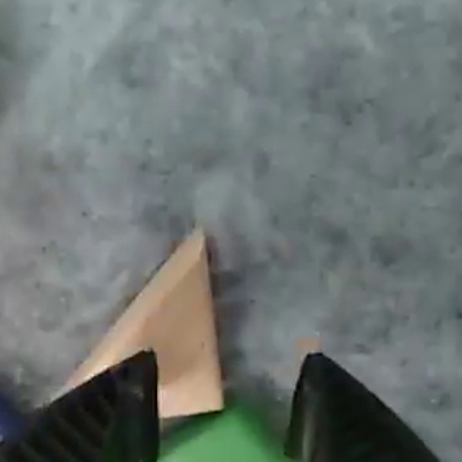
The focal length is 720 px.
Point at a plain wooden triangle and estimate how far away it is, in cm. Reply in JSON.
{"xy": [169, 321], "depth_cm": 12.4}
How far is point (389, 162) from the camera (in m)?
0.121
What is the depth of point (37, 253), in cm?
12.8
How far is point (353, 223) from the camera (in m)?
0.124
